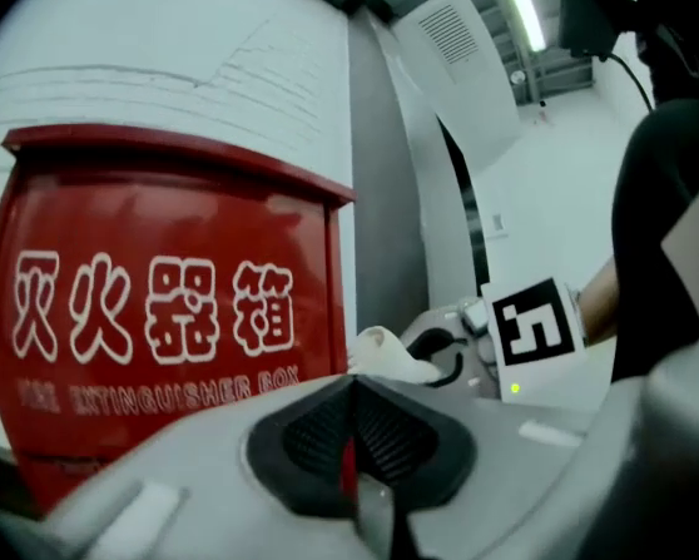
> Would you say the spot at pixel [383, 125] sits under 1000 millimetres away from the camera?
yes
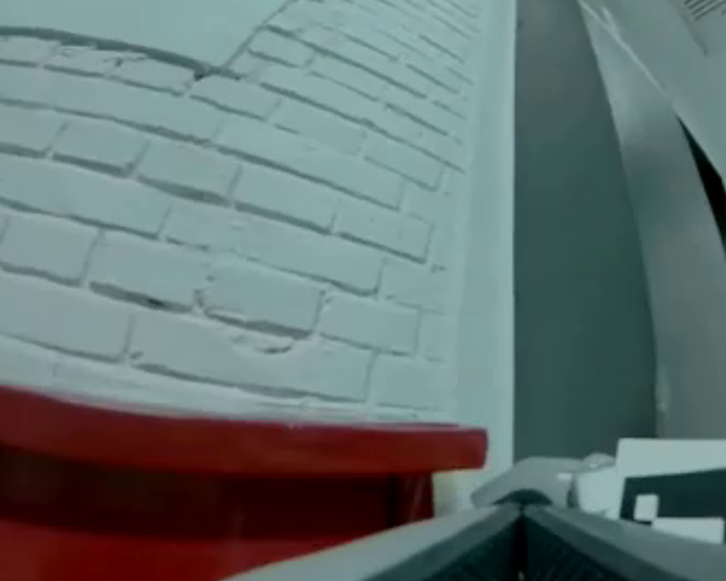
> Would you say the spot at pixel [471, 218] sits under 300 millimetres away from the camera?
no
